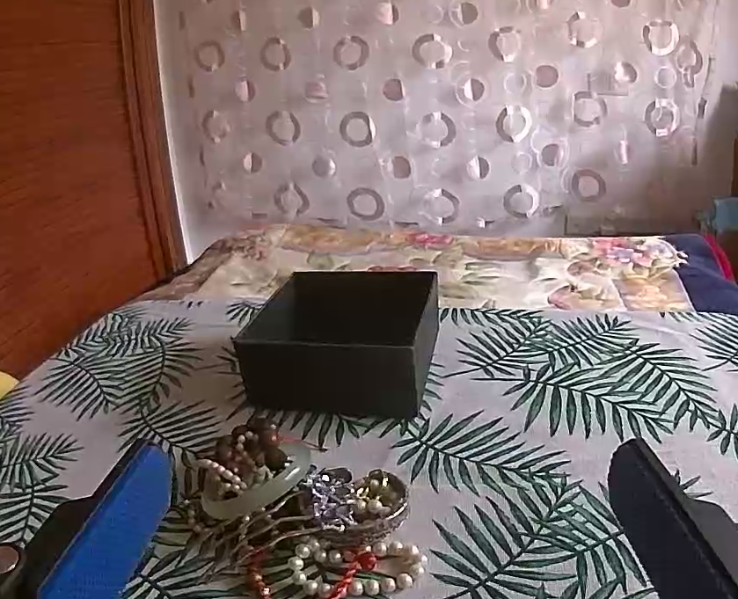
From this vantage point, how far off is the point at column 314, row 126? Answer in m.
approx. 2.214 meters

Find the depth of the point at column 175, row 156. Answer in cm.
approx. 239.4 centimeters

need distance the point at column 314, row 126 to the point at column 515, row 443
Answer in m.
approx. 2.086 meters

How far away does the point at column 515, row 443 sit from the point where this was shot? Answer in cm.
approx. 32.7 centimeters

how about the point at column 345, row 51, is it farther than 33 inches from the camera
yes

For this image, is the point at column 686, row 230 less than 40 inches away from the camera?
no

